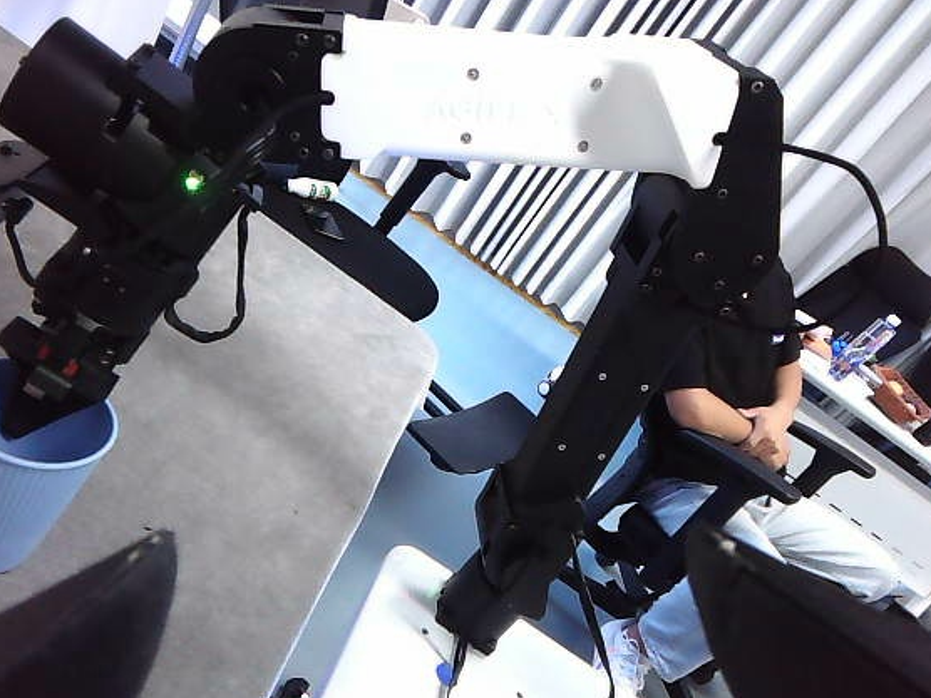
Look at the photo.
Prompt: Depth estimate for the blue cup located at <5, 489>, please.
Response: 38.9 cm

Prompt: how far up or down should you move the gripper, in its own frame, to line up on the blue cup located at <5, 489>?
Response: down by 10.8 cm

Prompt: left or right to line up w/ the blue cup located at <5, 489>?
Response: left

